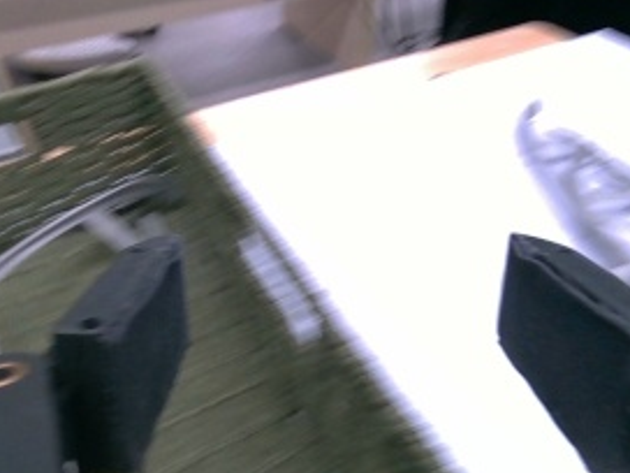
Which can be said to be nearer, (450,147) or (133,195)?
(133,195)

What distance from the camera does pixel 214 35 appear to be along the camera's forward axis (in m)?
2.053

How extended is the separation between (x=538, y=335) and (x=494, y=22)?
1.488 m

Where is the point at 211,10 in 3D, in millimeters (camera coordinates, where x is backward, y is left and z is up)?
(-1453, 303, 662)

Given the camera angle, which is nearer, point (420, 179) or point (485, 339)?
point (485, 339)

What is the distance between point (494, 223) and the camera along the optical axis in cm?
39.9

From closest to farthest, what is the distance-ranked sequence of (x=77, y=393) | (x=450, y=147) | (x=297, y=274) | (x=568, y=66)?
1. (x=77, y=393)
2. (x=297, y=274)
3. (x=450, y=147)
4. (x=568, y=66)

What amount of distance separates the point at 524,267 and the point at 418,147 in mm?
394

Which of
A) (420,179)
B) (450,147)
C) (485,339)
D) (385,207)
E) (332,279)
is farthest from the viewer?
(450,147)

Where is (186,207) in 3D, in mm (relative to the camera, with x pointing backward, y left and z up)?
(-370, 96, 22)

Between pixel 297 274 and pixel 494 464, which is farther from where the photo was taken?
pixel 494 464

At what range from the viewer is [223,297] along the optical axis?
0.325 metres

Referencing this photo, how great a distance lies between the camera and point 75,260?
1.114 feet

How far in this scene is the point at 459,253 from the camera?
1.222ft

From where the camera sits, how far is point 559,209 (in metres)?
0.415

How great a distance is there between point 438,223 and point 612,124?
261 millimetres

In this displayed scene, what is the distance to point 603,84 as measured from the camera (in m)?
0.582

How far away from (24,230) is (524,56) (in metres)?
0.588

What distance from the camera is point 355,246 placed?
0.372 metres

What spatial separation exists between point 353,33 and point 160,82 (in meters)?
1.621

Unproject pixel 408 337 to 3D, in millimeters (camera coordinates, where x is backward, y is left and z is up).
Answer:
(-316, -58, -63)

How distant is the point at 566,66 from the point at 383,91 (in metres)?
0.230

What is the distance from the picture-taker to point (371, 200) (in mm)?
412
